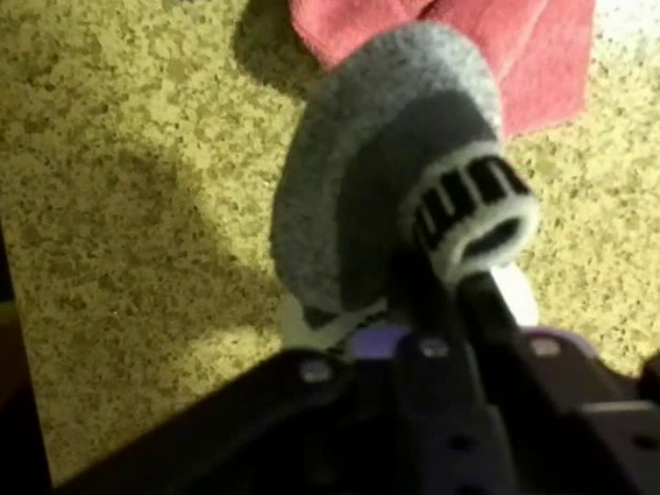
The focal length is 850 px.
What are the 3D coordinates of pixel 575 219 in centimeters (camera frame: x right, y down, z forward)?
(11.5, -1.3, 40.6)

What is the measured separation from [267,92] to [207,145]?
0.121ft

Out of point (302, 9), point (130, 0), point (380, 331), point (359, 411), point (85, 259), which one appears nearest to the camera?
point (359, 411)

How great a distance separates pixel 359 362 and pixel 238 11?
281 mm

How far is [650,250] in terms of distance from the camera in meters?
0.410

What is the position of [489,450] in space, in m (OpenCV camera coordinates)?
(0.018, 0.023, 0.098)

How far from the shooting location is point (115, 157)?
1.289 ft

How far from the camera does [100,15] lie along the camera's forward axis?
379mm

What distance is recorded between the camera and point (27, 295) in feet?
1.330

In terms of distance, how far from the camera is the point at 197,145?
39.3 cm

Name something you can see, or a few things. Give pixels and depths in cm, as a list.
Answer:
- sock (313, 196): 16.5 cm

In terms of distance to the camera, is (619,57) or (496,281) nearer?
(496,281)

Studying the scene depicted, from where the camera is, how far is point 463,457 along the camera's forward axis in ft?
0.315

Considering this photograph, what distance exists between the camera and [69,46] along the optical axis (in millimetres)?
381

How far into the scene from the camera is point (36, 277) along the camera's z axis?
404 millimetres

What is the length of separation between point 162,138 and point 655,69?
0.227 m

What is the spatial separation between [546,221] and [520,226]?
0.864 feet
